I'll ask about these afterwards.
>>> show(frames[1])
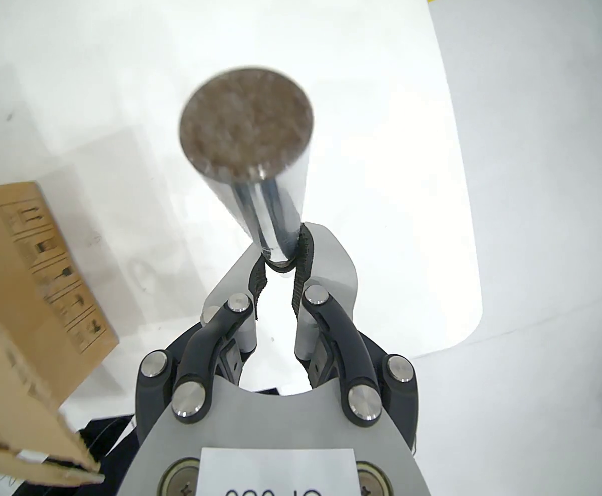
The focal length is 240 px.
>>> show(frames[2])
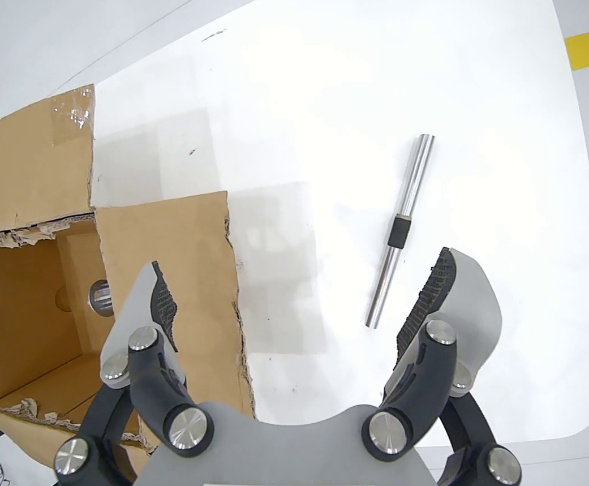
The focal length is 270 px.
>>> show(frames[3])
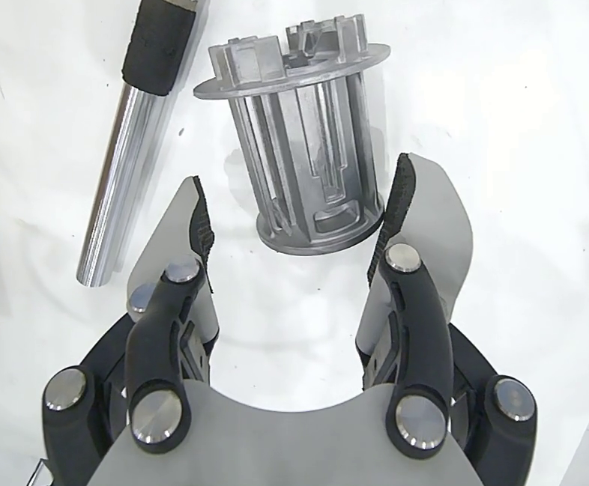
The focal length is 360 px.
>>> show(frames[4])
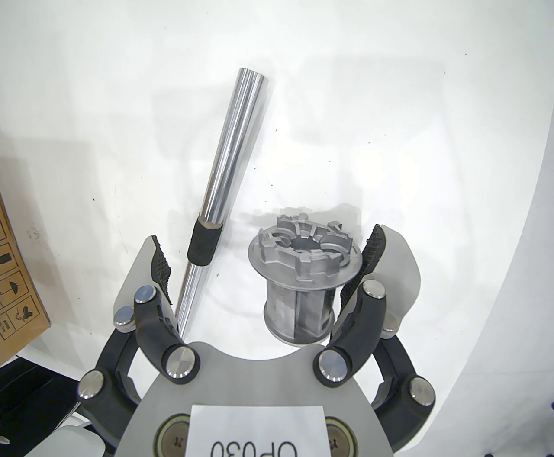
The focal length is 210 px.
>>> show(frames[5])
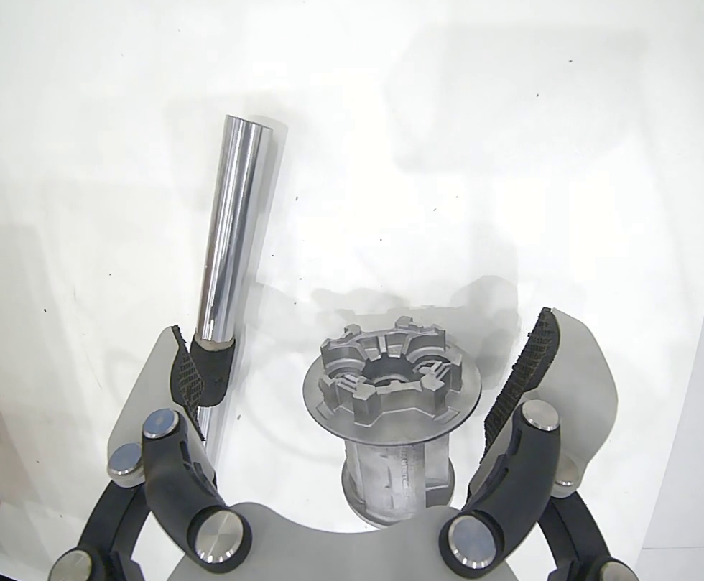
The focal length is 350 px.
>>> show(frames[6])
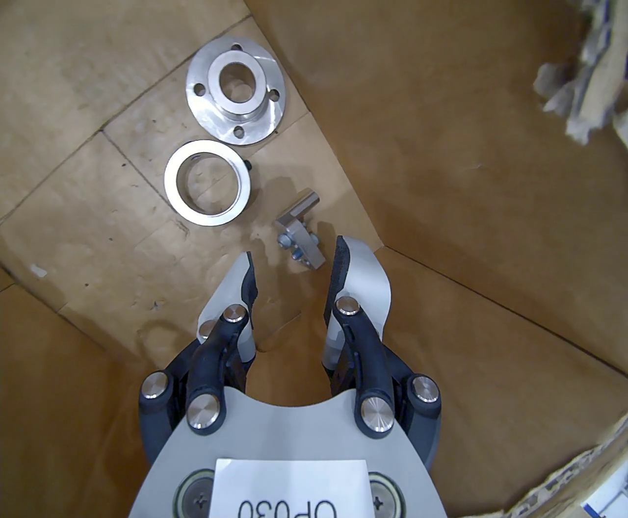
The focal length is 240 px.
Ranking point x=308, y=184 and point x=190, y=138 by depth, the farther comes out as point x=308, y=184.
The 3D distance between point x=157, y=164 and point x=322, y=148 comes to 310 mm.
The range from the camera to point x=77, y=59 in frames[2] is 1184 mm.
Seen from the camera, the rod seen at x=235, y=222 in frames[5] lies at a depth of 125 mm.
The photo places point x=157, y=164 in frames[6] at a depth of 424 mm.
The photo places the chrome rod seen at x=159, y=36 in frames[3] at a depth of 112 mm.
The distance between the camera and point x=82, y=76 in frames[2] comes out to 1189 mm.
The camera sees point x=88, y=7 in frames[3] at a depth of 127 mm.
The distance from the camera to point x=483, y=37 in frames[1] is 685 mm.
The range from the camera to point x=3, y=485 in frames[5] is 259 mm.
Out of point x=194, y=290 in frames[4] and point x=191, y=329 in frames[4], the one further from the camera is point x=191, y=329 in frames[4].
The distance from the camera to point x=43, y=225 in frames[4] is 199 mm.
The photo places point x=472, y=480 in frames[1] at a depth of 1338 mm.
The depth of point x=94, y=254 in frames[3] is 168 mm.
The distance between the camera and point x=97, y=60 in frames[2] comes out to 1156 mm.
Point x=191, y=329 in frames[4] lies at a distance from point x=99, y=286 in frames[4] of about 108 mm.
